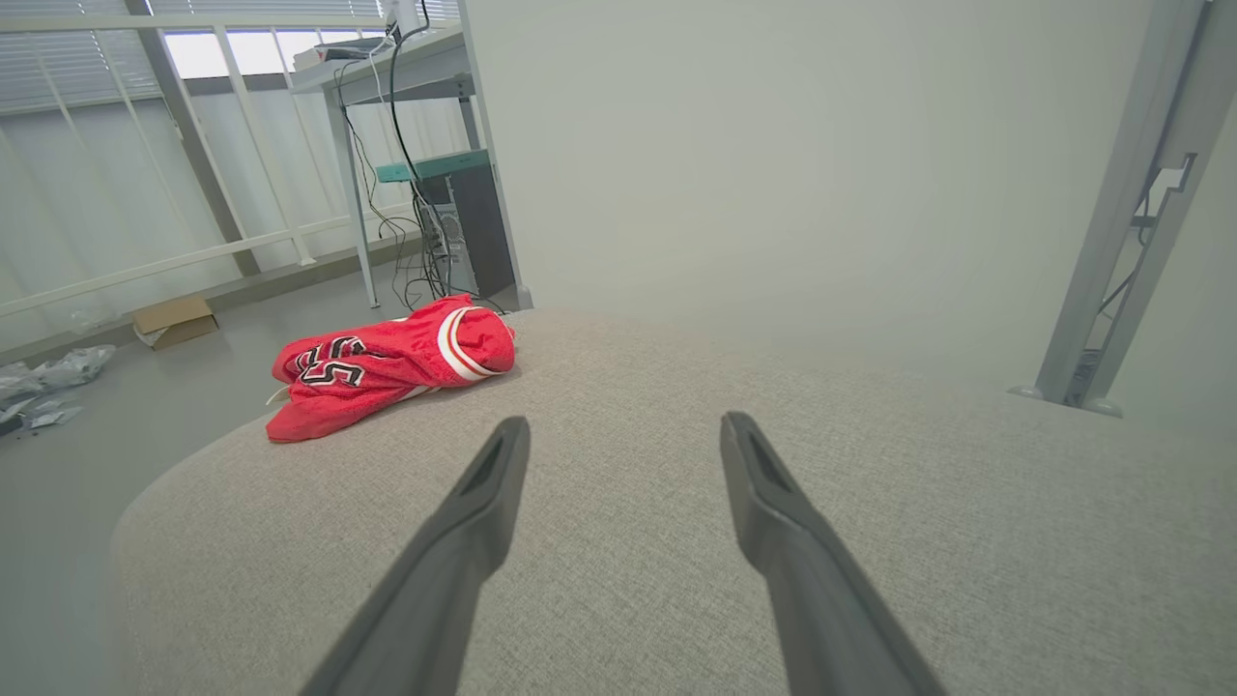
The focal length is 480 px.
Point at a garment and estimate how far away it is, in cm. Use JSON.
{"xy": [350, 370], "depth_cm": 38.2}
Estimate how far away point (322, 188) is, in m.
2.438
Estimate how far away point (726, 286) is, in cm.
77.1
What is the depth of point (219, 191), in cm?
215.0
